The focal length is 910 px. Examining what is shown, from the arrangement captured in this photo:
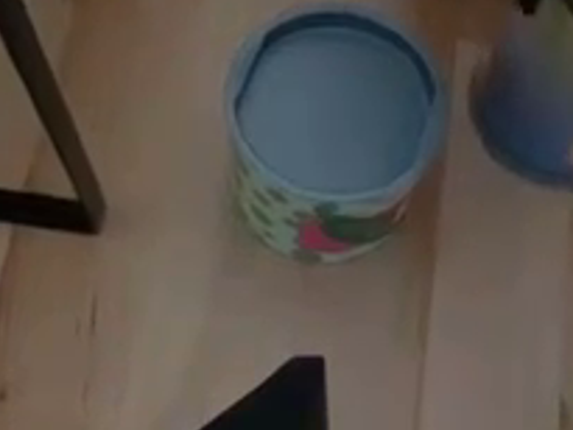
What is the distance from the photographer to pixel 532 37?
0.850 ft

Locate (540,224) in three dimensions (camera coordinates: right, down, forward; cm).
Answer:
(9.0, 0.3, 31.2)

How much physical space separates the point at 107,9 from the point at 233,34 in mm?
45

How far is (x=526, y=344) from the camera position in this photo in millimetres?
296

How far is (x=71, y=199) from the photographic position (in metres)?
0.31

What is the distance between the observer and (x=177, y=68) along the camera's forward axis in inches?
12.94

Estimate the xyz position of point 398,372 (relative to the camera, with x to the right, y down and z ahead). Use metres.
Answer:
(0.037, 0.051, 0.291)

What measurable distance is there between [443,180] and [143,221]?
4.07 inches

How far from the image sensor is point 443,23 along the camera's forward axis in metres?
0.34

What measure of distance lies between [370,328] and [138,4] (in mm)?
145

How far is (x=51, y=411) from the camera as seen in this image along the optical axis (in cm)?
28.4

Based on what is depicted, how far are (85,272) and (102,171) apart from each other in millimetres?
36

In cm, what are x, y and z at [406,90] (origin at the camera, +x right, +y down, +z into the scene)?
(3.7, -3.7, 27.1)

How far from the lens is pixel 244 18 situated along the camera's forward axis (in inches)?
13.29

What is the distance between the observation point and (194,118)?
322mm

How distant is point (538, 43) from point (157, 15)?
143mm

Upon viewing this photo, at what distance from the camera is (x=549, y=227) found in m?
0.31

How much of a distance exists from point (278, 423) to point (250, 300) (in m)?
0.21
